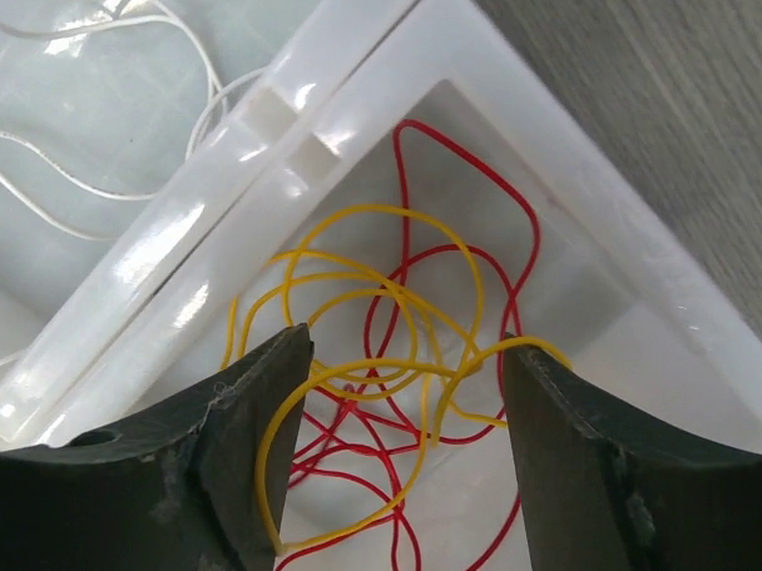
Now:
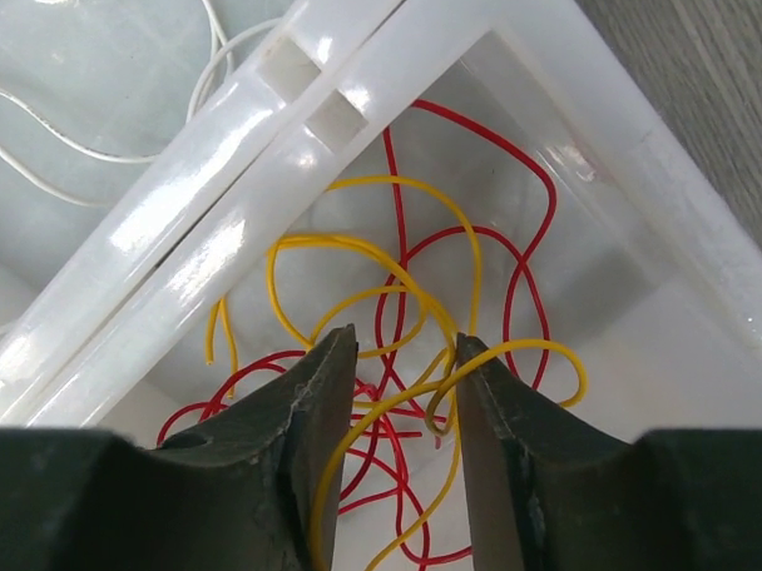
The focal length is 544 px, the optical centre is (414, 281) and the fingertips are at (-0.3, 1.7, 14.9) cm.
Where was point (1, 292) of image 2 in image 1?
[13, 323]
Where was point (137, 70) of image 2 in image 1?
[140, 116]
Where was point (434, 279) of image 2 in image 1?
[428, 295]
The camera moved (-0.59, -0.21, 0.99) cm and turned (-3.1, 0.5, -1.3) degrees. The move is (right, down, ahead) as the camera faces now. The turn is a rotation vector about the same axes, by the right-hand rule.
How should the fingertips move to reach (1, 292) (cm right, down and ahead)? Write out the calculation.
In image 1: (13, 323)
Lens distortion: small
Without the rotation = (13, 323) rotated by (3.1, -0.5, 1.3) degrees = (6, 284)
Shift in y = 284 - 292 = -8 px, too small to triangulate
Estimated depth ≈ 16.3 cm
Right of the camera = (x - centre x) * depth / focal length = (1 - 414) * 16.3 / 544 = -12.4 cm
Down from the camera = (y - centre y) * depth / focal length = (292 - 281) * 16.3 / 544 = 0.3 cm
From the fingertips = (right, down, depth) - fingertips = (-12.4, 0.3, 16.3) - (-0.3, 1.7, 14.9) = (-12.1, -1.4, 1.4) cm
Between the fingers? no
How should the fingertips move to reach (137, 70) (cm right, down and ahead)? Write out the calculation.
In image 1: (140, 116)
Lens distortion: small
Without the rotation = (140, 116) rotated by (3.1, -0.5, 1.3) degrees = (133, 76)
Shift in y = 76 - 70 = 6 px, too small to triangulate
Estimated depth ≈ 14.8 cm
Right of the camera = (x - centre x) * depth / focal length = (137 - 414) * 14.8 / 544 = -7.5 cm
Down from the camera = (y - centre y) * depth / focal length = (70 - 281) * 14.8 / 544 = -5.7 cm
From the fingertips = (right, down, depth) - fingertips = (-7.5, -5.7, 14.8) - (-0.3, 1.7, 14.9) = (-7.2, -7.4, -0.1) cm
Between the fingers? no
